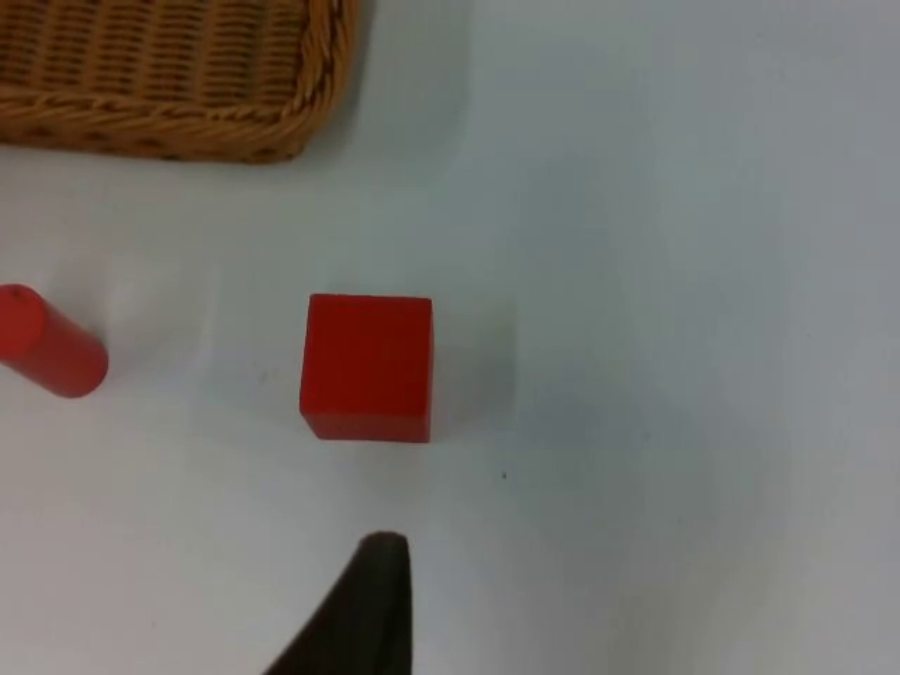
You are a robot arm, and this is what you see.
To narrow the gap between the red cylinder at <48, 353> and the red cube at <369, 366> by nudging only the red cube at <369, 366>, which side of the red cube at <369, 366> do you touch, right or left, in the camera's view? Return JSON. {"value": "right"}
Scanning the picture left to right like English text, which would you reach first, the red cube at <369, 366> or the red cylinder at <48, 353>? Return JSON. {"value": "the red cylinder"}
